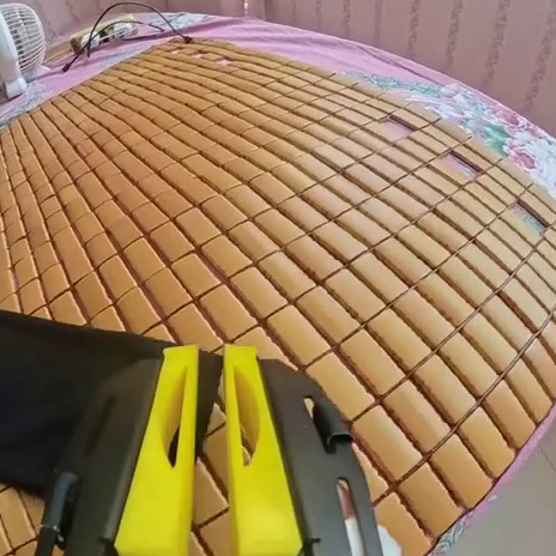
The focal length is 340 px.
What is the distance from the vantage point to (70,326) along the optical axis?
20.0 cm

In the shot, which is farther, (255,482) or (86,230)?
(86,230)

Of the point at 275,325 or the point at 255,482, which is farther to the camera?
the point at 275,325

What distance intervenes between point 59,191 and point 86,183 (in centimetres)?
3.6

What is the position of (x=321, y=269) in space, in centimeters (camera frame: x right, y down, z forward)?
(2.8, -0.6, 22.1)

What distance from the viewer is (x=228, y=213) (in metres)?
0.258

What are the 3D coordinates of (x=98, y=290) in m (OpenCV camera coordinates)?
(-0.129, 0.006, 0.222)

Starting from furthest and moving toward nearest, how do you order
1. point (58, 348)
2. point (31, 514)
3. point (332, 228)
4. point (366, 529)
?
point (332, 228), point (58, 348), point (31, 514), point (366, 529)

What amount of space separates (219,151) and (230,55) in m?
0.295

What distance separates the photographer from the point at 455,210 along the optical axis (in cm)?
25.1

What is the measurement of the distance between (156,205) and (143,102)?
23.9 centimetres

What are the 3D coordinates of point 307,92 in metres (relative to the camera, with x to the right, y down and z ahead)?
(0.043, -0.221, 0.384)

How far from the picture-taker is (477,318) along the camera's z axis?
195mm

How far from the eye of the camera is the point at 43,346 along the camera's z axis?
0.633 ft

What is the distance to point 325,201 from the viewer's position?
25.9cm

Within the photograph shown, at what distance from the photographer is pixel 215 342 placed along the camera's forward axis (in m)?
0.193

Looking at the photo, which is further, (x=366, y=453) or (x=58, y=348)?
(x=58, y=348)

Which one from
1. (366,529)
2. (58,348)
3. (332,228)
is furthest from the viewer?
(332,228)

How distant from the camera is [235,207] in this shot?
0.262m

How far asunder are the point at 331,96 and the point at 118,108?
281mm

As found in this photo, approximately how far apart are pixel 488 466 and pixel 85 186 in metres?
0.395

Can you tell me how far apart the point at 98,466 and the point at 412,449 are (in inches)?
5.90

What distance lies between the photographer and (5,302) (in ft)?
0.728
